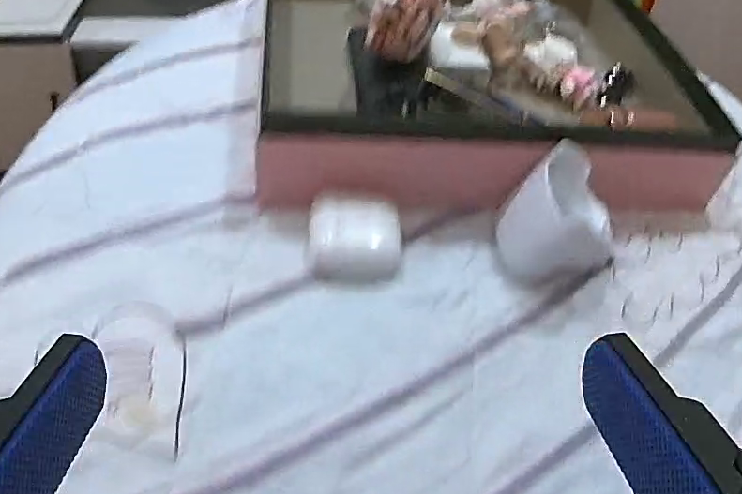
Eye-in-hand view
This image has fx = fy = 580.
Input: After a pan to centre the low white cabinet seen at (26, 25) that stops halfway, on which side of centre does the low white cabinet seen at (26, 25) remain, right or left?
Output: left
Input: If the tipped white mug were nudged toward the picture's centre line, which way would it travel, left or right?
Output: left
